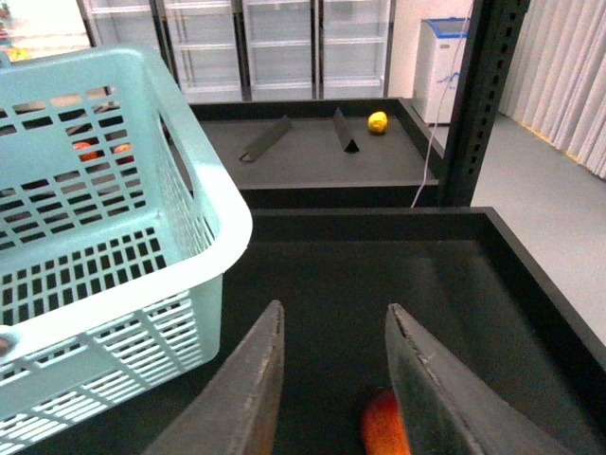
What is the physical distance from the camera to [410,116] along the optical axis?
1284 millimetres

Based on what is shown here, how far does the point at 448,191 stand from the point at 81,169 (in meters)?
0.683

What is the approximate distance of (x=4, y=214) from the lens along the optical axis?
0.356m

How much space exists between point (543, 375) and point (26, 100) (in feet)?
2.212

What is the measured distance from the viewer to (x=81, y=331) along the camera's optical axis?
0.154 meters

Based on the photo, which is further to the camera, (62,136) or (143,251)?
(143,251)

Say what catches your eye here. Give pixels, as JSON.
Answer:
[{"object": "dark table", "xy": [379, 276]}]

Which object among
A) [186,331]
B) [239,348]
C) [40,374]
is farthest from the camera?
[186,331]

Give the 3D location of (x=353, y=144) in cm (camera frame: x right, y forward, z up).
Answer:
(16.0, 119.8, 27.8)

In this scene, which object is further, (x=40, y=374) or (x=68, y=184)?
(x=68, y=184)

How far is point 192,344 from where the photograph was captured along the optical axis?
260 millimetres

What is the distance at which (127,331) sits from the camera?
0.199 meters

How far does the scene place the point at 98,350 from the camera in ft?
0.652

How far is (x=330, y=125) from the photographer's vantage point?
4.570 ft

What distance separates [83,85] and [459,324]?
0.590 metres

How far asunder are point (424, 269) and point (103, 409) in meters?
0.581

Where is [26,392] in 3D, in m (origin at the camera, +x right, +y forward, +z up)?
(-0.147, 0.198, -0.085)

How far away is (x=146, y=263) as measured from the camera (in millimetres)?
411
